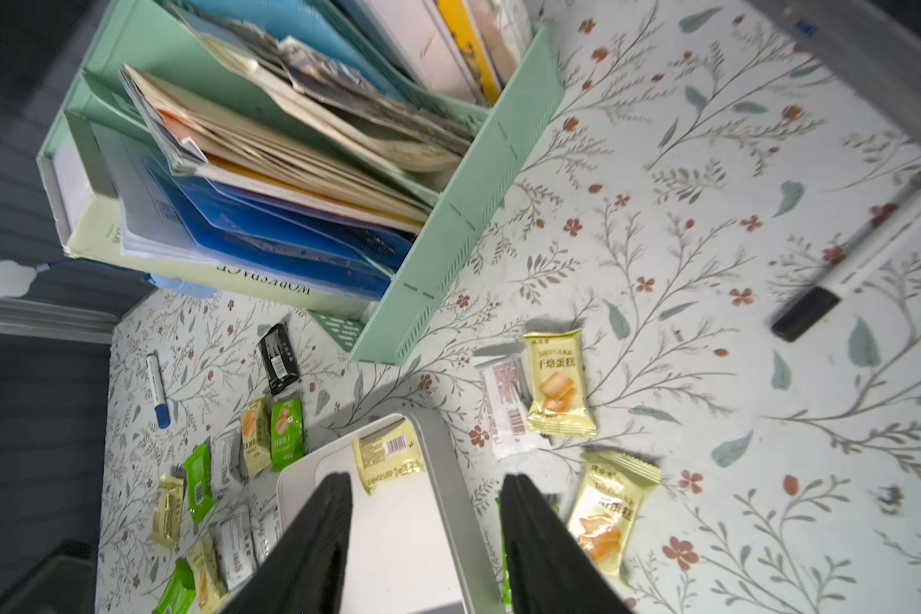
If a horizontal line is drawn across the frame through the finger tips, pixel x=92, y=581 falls below it.
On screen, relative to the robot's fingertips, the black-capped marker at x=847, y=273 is higher.
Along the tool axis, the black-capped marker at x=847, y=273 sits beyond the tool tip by 153 millimetres.
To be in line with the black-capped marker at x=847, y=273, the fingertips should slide 273 millimetres to the right.
